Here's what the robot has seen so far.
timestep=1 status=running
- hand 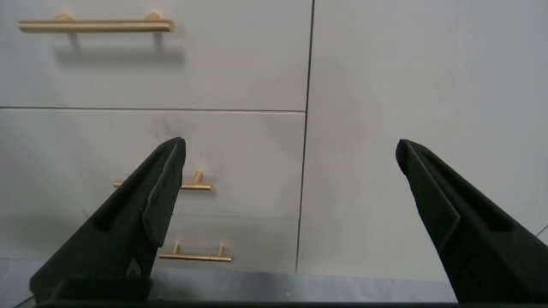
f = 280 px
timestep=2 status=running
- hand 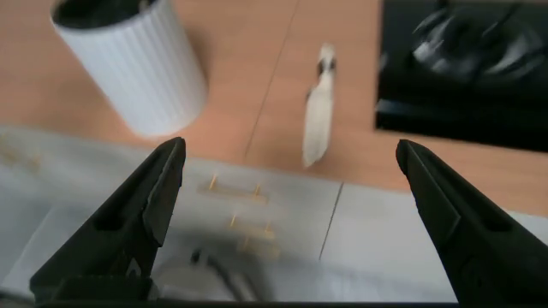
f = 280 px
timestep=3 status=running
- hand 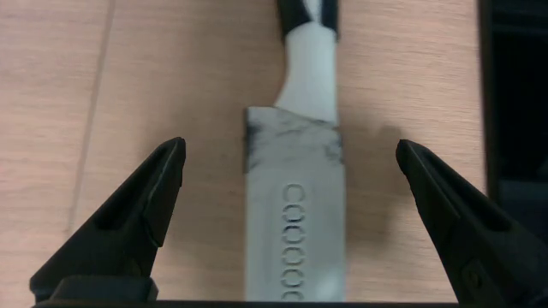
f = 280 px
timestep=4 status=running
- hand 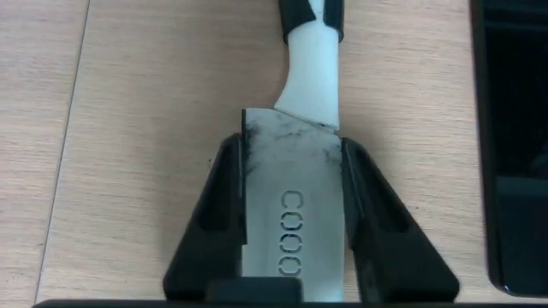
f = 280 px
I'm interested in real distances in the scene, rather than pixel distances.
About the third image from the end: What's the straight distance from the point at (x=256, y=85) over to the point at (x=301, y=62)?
Best guess: 9.4 cm.
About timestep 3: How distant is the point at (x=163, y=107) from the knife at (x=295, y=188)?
Estimated: 7.5 cm.
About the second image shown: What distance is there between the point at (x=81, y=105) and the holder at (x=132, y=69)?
Just about 23.5 cm.
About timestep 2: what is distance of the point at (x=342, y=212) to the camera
I'd say 50.0 cm.
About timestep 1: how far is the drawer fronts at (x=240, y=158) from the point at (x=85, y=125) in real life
Close to 18.4 cm.
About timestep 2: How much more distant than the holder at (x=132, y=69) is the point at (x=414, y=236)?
19.3 cm.
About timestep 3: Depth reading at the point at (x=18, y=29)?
Roughly 14.0 cm from the viewpoint.
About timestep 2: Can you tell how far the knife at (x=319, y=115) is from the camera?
Roughly 43.2 cm from the viewpoint.
